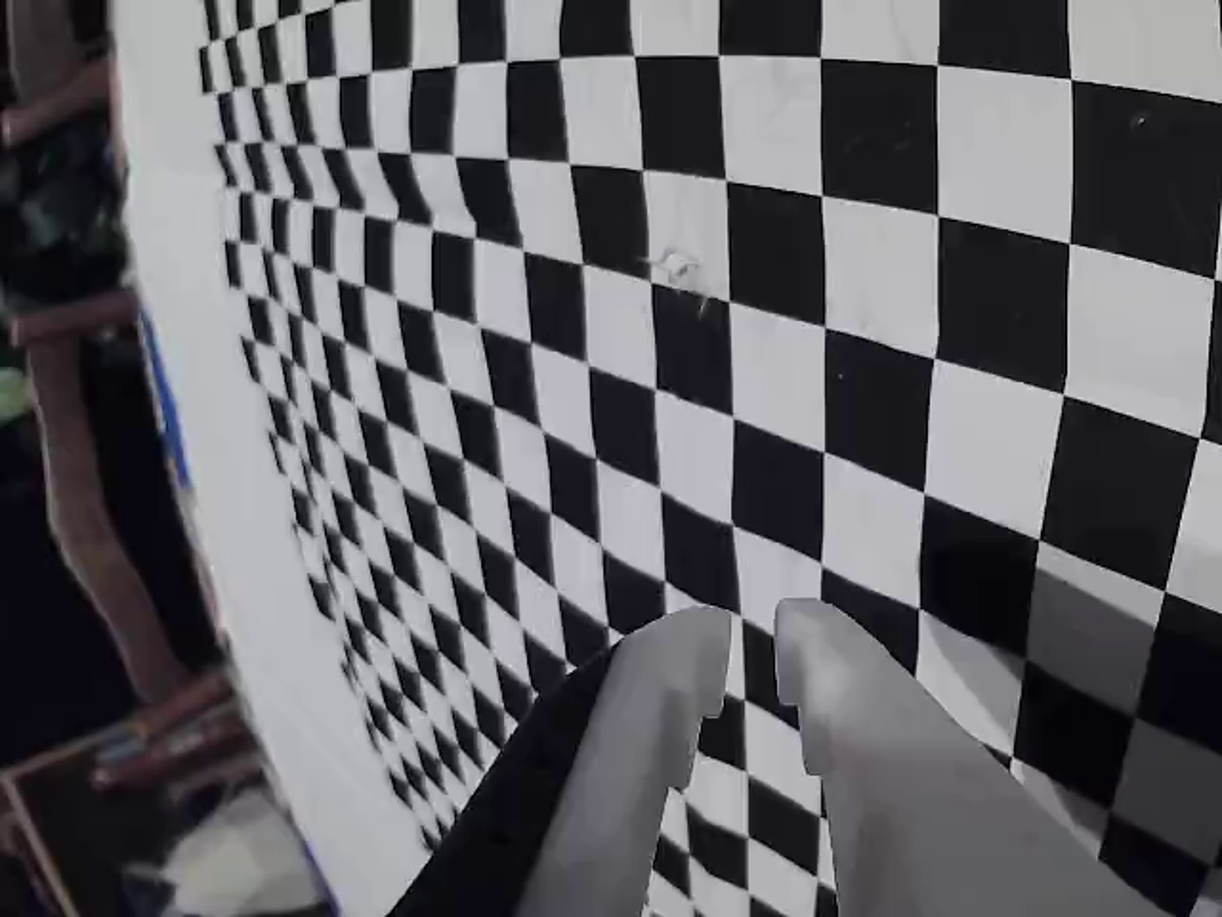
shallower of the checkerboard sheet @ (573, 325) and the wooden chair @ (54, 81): the checkerboard sheet
